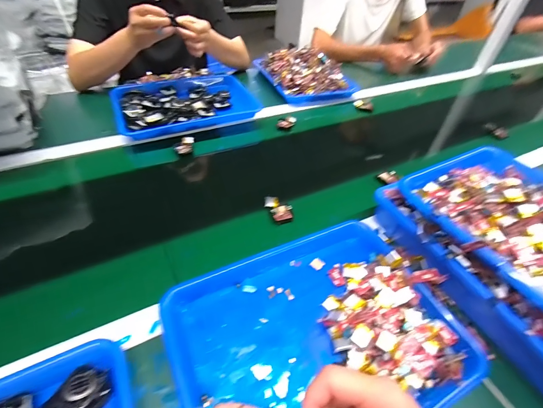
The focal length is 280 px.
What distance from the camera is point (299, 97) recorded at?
783 millimetres

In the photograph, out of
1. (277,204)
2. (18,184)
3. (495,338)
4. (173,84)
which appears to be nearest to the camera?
(495,338)

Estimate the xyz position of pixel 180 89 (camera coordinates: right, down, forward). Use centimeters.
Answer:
(-24.6, -30.7, 76.7)

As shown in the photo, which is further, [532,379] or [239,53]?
[239,53]

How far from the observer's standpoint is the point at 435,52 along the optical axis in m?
0.979

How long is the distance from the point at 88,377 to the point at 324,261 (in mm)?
316

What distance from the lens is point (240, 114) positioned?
69.7 centimetres

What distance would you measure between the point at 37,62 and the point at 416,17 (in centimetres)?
150.4

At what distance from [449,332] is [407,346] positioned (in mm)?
69

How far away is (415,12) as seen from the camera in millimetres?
1148

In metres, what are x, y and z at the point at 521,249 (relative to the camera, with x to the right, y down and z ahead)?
(0.306, 0.055, 0.349)

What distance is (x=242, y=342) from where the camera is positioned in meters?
0.343

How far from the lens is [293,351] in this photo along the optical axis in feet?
1.119

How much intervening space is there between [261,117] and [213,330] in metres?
0.519

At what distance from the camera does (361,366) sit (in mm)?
330

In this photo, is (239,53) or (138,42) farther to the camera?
(239,53)

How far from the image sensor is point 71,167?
2.266 feet

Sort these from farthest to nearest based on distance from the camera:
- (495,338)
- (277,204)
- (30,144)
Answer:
(30,144) → (277,204) → (495,338)

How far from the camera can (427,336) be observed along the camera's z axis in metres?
0.338

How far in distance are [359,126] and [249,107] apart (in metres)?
0.808

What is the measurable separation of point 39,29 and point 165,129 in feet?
3.175

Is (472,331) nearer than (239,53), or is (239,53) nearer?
(472,331)

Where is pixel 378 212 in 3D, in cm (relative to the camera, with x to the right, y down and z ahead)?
(18.2, 1.4, 48.7)
